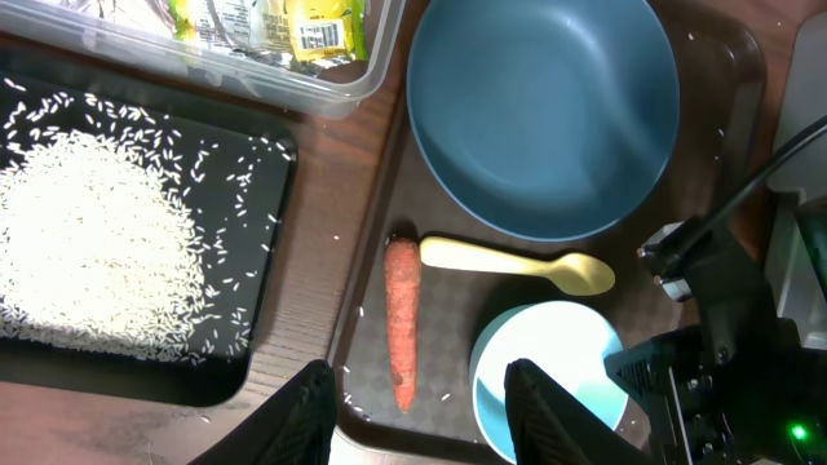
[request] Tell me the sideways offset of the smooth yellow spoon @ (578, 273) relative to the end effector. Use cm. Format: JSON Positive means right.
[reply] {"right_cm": 12.8}
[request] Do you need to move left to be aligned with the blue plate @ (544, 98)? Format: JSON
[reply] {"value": false}
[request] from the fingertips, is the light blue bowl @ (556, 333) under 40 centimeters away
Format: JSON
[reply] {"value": true}
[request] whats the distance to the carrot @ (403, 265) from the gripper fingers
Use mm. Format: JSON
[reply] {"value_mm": 195}
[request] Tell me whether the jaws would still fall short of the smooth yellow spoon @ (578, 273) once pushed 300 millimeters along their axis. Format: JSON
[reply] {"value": false}
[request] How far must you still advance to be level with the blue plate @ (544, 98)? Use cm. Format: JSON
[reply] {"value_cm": 27.7}
